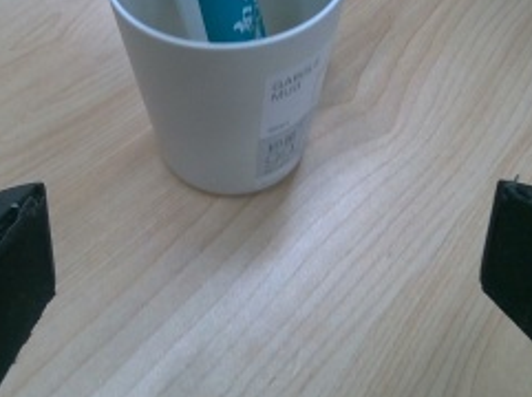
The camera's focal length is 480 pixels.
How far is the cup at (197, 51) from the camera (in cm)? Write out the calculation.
True size ~ 6.2 cm
Edges: (126, 51), (327, 51)
Apparent size = 327 - 126 = 201 px
Distance = focal length * true size / apparent size = 480 * 6.2 / 201 = 14.8 cm
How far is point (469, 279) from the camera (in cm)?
19.1
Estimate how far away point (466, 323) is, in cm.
18.2
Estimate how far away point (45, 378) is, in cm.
17.9
